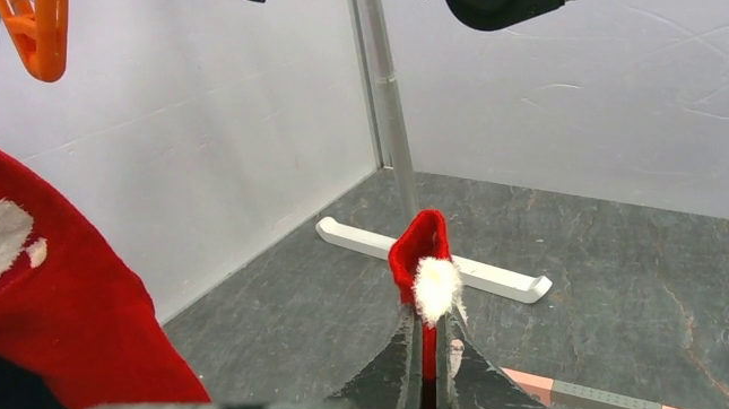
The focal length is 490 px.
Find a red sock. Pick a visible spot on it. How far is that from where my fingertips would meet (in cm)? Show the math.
Where the fingertips would meet: pixel (431, 314), depth ≈ 14.9 cm
Red sock: pixel (52, 305), depth ≈ 21.2 cm
Forward = object depth − fingertip depth = 21.2 − 14.9 = 6.3 cm
Right of the fingertips ≈ -16.7 cm
Down from the fingertips ≈ 0.4 cm
Total distance = √(forward² + right² + down²) = √(6.3² + (-16.7)² + 0.4²) = 17.9 cm
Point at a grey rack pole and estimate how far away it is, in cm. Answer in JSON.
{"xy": [379, 62], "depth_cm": 51.2}
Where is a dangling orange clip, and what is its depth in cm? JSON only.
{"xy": [33, 17], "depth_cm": 21.7}
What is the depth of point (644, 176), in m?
0.766
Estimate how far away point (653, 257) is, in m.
0.645
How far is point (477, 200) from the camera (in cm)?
82.0
